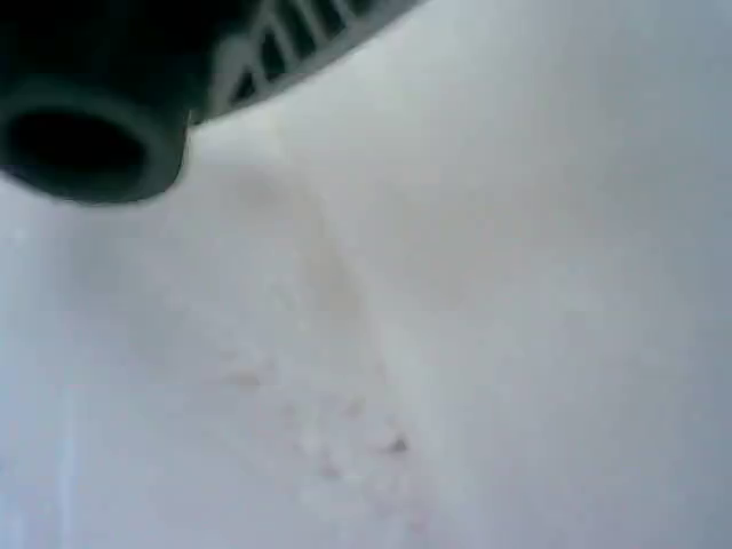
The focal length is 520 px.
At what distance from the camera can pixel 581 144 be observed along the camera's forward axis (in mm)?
144

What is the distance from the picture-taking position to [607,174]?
14.6cm

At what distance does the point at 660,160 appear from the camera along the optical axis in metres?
0.143

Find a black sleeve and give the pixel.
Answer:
[92,137]

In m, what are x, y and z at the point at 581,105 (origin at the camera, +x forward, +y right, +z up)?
(0.141, 0.060, 0.043)

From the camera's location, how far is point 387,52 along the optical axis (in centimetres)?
14.2

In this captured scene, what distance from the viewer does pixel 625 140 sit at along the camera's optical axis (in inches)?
5.60

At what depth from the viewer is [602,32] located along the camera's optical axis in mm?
135

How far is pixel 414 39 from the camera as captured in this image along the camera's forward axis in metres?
0.141

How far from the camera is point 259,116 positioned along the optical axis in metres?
0.152
